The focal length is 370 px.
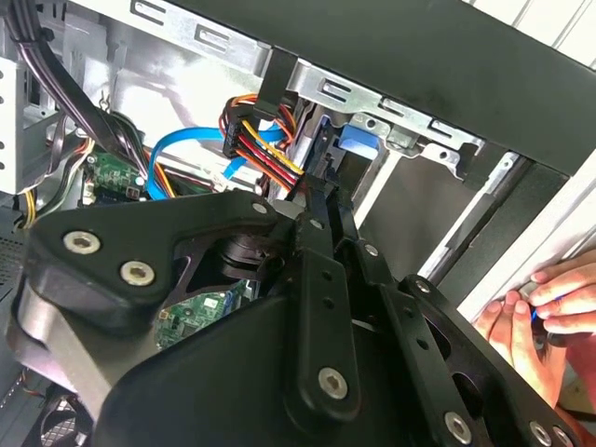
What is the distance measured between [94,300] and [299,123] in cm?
17.0

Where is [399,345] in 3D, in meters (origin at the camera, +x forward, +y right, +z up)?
(0.084, 0.023, -0.028)

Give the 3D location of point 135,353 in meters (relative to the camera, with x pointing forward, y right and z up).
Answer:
(0.069, -0.030, -0.025)

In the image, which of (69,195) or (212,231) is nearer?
(212,231)

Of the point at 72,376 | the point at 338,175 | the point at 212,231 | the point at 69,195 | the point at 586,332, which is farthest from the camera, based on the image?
the point at 586,332

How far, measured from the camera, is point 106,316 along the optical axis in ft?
0.223

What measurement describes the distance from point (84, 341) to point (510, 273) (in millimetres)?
438

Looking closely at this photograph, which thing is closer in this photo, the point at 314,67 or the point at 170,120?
the point at 314,67

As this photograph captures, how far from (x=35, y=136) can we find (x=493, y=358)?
27.0 cm

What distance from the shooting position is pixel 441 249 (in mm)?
177

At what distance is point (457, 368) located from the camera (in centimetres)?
10.2

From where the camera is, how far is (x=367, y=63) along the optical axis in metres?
0.127

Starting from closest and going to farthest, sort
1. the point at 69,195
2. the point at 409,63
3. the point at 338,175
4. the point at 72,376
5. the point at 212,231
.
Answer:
the point at 72,376
the point at 212,231
the point at 409,63
the point at 338,175
the point at 69,195

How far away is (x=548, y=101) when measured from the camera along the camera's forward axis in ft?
0.441

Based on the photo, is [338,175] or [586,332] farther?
[586,332]

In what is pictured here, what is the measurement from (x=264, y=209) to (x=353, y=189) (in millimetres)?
71

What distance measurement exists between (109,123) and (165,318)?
258mm

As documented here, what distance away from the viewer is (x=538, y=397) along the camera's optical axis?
0.091 metres

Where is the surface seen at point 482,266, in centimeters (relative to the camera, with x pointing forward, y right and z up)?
(17.4, 8.8, -2.2)

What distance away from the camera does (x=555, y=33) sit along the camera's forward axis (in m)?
0.285

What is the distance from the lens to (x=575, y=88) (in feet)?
0.433

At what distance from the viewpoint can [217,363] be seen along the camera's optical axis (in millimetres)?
67

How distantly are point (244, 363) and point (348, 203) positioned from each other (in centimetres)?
9.8
